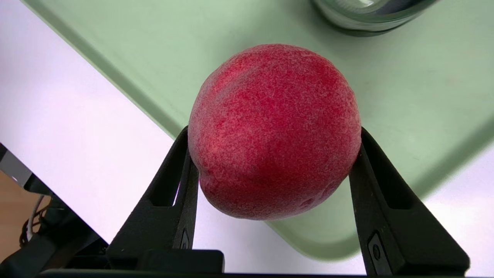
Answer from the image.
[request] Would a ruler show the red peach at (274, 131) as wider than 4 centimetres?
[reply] Yes
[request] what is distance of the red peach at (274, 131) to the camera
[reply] The camera is 0.082 metres from the red peach at (274, 131).
